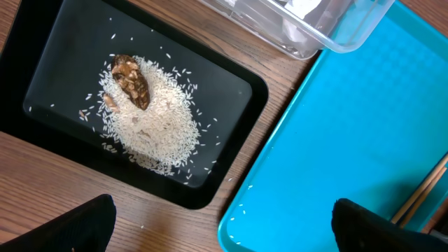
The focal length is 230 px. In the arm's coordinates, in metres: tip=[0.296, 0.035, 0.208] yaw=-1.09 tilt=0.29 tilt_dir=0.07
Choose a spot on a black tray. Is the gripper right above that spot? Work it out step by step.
Black tray: at (231, 150)
Where the gripper would land: (205, 121)
Offset right in the image ≈ 0.035 m
Offset up in the image ≈ -0.039 m
Image right, in the arm's axes = (cos(yaw), sin(yaw)) = (cos(-1.09), sin(-1.09)) = (0.462, -0.887)
Image up, in the arm's axes = (-sin(yaw), cos(yaw)) = (0.887, 0.462)
Move = offset right × image right + offset up × image up = 0.035 × (0.462, -0.887) + (-0.039) × (0.887, 0.462) = (-0.018, -0.049) m
Goal = tip + move = (0.296, 0.035) + (-0.018, -0.049) = (0.278, -0.014) m
Distance to move = √((-0.018)² + (-0.049)²) = 0.052 m
Lined up (within 0.02 m)? 0.052 ≥ 0.02, so no
